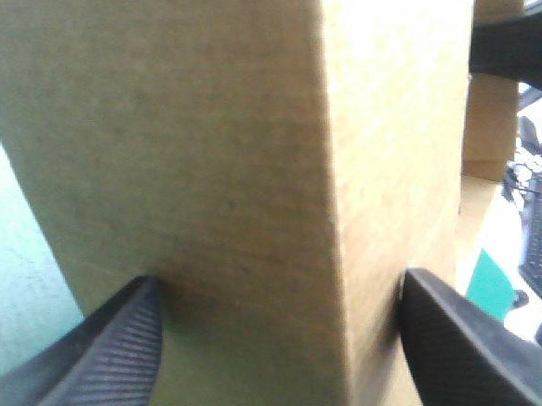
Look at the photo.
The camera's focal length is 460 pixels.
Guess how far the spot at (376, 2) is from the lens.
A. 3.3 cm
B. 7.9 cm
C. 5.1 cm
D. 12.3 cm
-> B. 7.9 cm
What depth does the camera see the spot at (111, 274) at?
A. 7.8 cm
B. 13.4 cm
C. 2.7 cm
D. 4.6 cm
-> B. 13.4 cm
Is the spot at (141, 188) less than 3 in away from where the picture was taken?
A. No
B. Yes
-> A. No
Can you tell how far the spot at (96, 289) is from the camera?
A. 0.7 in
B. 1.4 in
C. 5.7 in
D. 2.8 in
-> C. 5.7 in
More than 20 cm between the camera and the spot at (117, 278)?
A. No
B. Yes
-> A. No
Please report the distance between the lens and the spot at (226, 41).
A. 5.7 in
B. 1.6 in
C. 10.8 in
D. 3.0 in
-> D. 3.0 in
